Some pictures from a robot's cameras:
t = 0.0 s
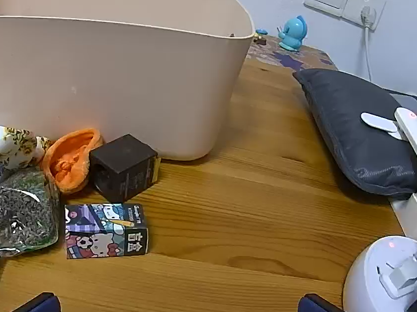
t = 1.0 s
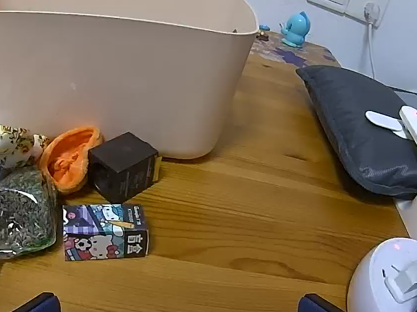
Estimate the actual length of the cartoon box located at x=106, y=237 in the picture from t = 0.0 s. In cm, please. Probably 5.0 centimetres.
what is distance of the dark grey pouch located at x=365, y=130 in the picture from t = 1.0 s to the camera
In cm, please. Approximately 32.3 centimetres.
